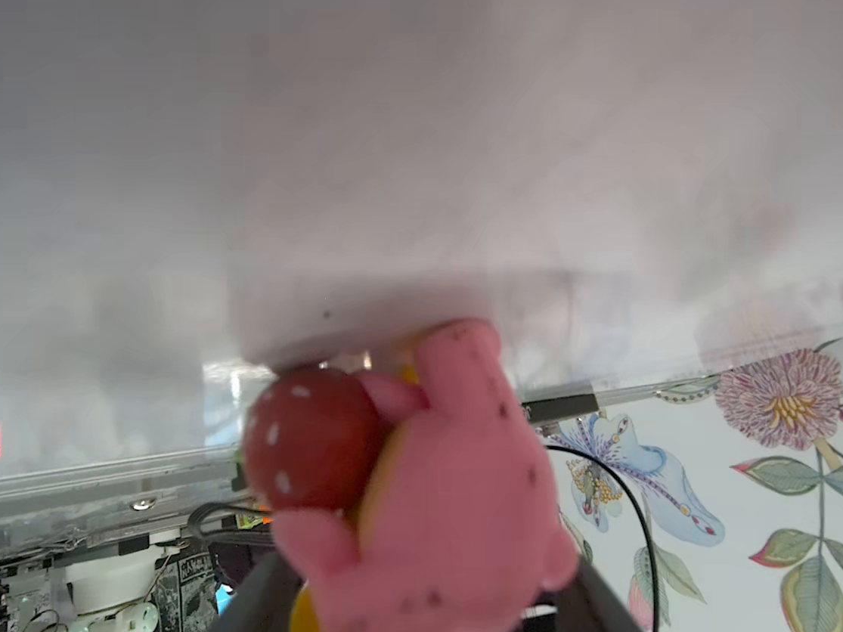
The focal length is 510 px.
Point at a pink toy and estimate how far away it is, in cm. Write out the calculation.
Location: (426, 583)
Opposite edges: (300, 572), (550, 468)
Span in the image = sqrt((550 - 300)^2 + (572 - 468)^2) = 271 px
Real span: about 3.6 cm
Distance from the camera = focal length * real span / span in the image = 510 * 3.6 / 271 = 6.8 cm
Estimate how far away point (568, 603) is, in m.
0.09
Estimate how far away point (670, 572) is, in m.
0.47
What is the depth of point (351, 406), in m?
0.07
